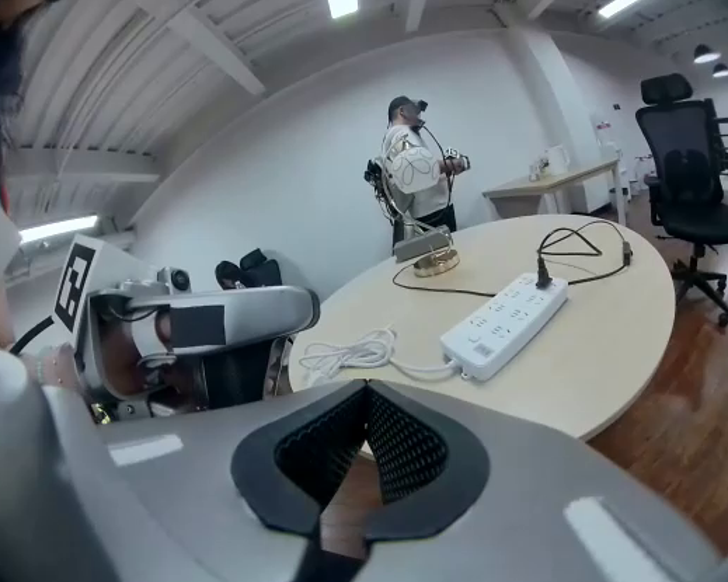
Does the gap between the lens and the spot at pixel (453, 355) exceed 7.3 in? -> yes
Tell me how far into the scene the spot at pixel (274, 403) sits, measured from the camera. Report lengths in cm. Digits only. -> 8
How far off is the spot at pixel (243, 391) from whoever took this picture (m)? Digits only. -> 0.11
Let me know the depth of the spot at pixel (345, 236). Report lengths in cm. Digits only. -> 202
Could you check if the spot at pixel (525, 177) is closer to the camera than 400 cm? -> yes
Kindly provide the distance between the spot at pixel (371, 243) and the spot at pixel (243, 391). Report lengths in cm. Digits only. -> 199
